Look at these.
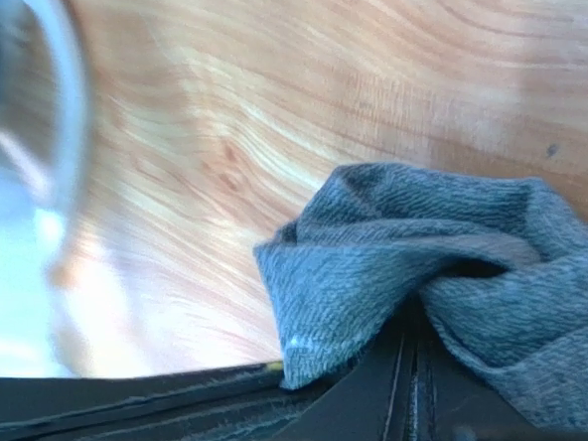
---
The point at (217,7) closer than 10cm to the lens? No
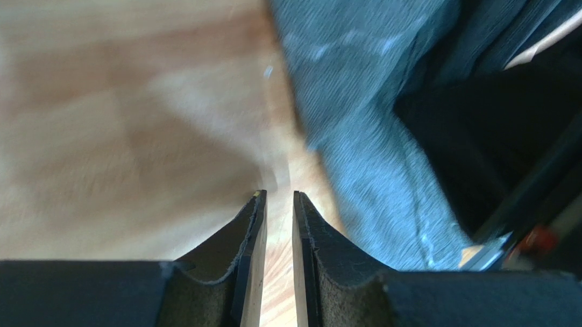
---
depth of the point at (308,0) Roughly 12.7cm
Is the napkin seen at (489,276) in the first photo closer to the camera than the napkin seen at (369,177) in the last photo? Yes
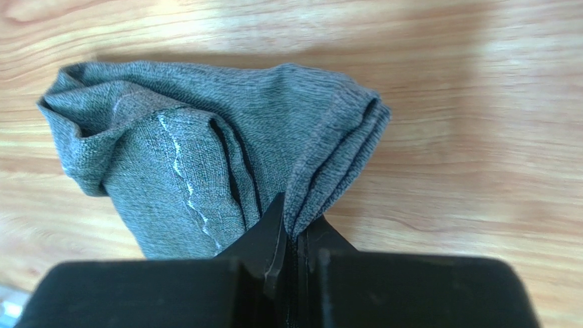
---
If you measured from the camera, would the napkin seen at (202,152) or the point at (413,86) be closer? The point at (413,86)
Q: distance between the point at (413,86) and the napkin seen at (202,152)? Roughly 8.8cm
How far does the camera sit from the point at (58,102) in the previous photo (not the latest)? Roughly 9.5cm
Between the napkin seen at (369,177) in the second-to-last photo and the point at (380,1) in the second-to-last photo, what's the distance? Roughly 8.4cm
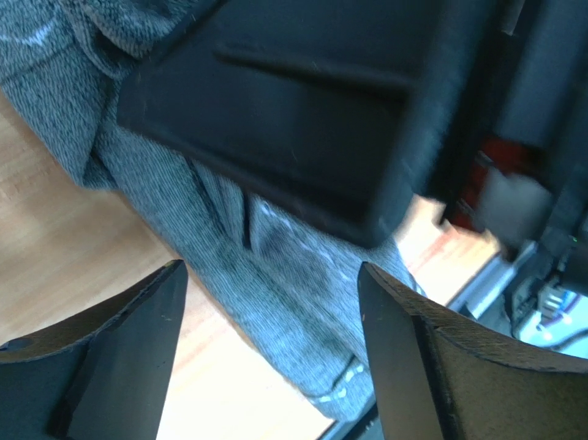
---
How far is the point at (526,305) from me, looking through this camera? Roughly 39.5cm
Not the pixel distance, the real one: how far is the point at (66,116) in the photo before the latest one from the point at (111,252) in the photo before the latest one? Roughly 15.2cm
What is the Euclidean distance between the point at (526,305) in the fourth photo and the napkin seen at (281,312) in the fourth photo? Roughly 31.4cm
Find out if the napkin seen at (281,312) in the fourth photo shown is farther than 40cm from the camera No
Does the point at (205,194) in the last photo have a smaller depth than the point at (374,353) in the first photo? No
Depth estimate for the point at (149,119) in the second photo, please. Roughly 11.2cm
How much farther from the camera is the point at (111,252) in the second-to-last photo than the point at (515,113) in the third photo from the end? 14.4cm
